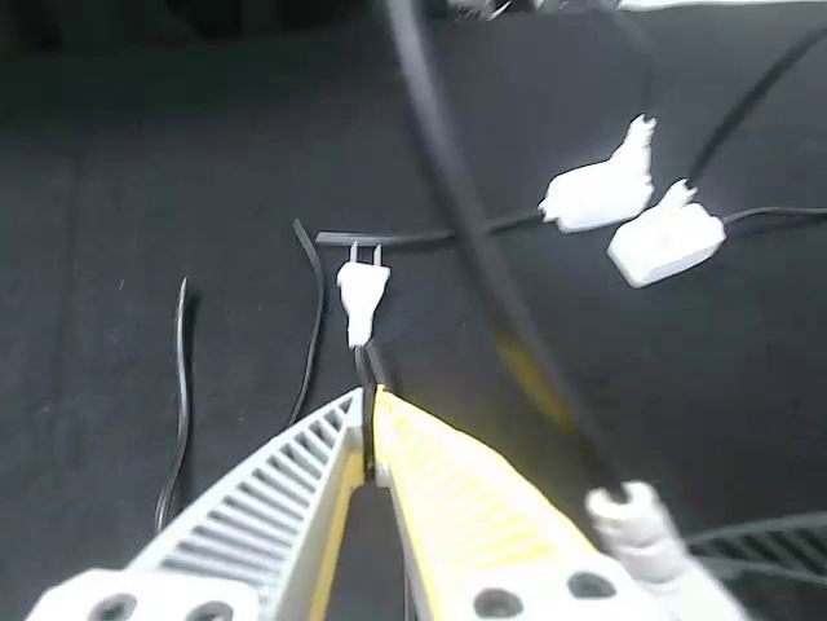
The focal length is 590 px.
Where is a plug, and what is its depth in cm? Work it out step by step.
Pixel: (363, 281)
Opposite edges: (340, 289), (379, 301)
Apparent size = √((379 − 340)² + (301 − 289)²) = 41 px
Actual size ≈ 2.0 cm
Depth = focal length × actual size ÷ apparent size = 590 × 2.0 ÷ 41 = 28.8 cm
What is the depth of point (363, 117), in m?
0.365
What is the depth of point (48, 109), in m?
0.350
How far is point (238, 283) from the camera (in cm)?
29.3
